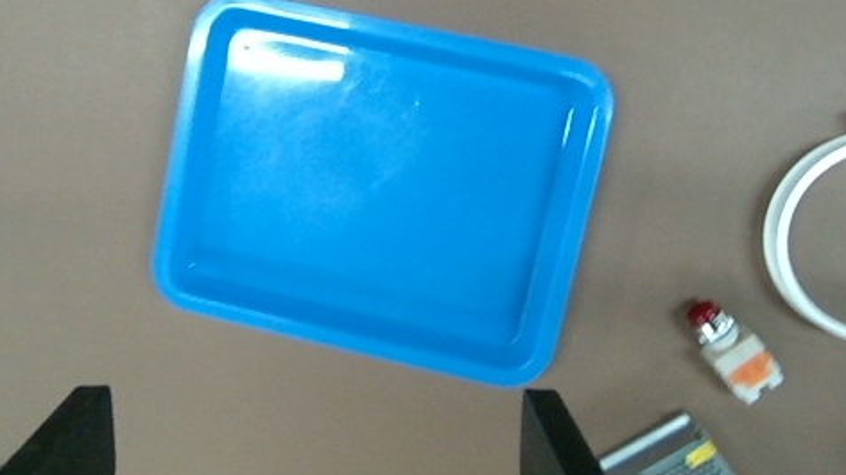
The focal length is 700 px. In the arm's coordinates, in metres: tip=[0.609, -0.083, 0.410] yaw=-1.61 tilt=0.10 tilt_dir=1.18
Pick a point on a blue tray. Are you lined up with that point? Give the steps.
Blue tray: pixel (380, 185)
Going straight down, the gripper lands at: (397, 214)
Error right in the image: about -0.014 m
Error up in the image: about 0.024 m
Image right, in the arm's axes = (cos(yaw), sin(yaw)) = (cos(-1.61), sin(-1.61)) = (-0.039, -0.999)
Image up, in the arm's axes = (-sin(yaw), cos(yaw)) = (0.999, -0.039)
Move = error right * image right + error up * image up = -0.014 * (-0.039, -0.999) + 0.024 * (0.999, -0.039) = (0.025, 0.013) m
Goal = tip + move = (0.609, -0.083) + (0.025, 0.013) = (0.634, -0.070) m
Length of the move = sqrt(0.025^2 + 0.013^2) = 0.028 m
Lined up (within 0.02 m)? 0.028 >= 0.02, so no
